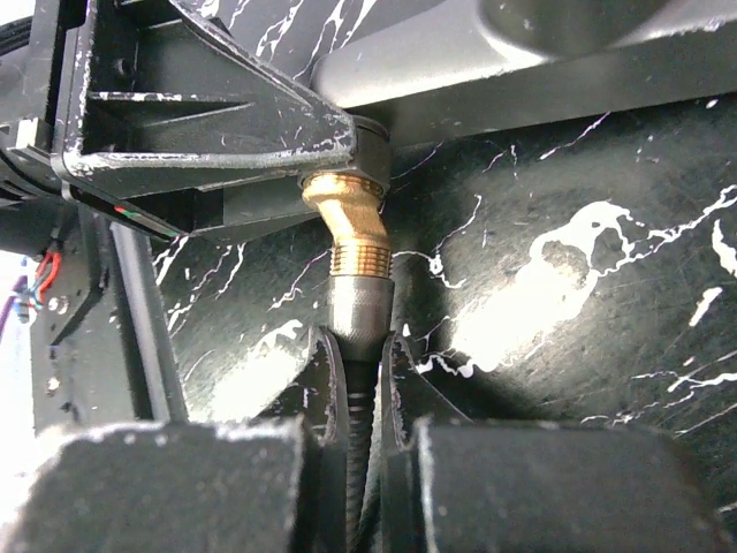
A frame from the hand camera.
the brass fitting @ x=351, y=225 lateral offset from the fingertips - left 0.5 cm
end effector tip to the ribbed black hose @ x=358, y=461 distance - 3.8 cm
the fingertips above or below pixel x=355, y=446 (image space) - above
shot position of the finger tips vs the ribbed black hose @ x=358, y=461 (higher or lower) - higher
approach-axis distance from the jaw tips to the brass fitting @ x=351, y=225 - 1.9 cm
